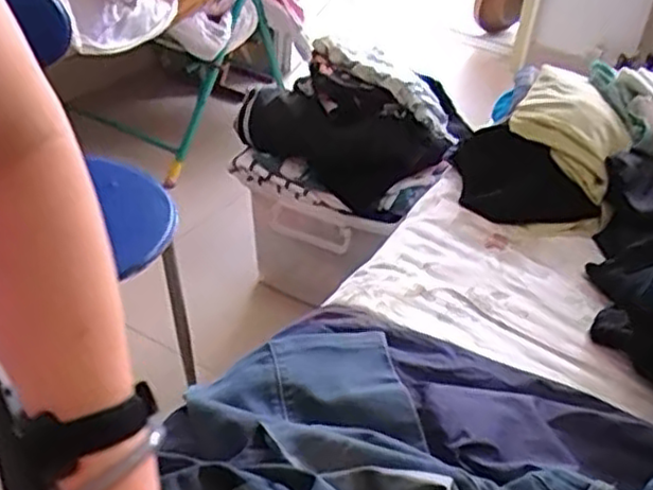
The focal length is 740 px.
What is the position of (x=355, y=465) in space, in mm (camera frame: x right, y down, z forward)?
(22, 164, 555)

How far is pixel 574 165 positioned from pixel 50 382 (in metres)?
0.791

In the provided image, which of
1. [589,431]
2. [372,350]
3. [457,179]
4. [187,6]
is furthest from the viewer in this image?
[187,6]

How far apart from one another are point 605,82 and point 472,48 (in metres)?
1.538

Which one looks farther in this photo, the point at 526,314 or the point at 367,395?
the point at 526,314

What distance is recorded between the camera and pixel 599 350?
2.612ft

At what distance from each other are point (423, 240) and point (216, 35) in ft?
3.307

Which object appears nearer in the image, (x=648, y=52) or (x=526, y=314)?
(x=526, y=314)

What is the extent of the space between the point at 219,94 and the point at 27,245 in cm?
181.6

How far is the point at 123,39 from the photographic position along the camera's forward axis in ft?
5.065

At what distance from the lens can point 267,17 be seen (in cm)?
195.0

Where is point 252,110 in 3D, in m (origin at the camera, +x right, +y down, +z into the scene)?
(-0.137, -0.251, 1.403)

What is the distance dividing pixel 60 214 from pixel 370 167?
94.4 cm

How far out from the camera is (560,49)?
2.214 metres

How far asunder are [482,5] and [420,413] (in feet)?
6.964

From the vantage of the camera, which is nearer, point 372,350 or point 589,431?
point 589,431

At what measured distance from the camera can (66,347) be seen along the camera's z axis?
39.2 centimetres

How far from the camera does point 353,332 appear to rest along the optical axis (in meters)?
0.782

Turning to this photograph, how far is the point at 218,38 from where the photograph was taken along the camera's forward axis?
68.61 inches

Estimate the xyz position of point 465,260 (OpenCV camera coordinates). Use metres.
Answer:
(0.171, 0.019, 0.906)

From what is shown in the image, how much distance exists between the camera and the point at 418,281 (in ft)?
2.864

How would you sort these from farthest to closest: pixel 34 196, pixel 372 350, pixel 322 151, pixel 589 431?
pixel 322 151 > pixel 372 350 > pixel 589 431 > pixel 34 196

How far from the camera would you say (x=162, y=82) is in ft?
7.303
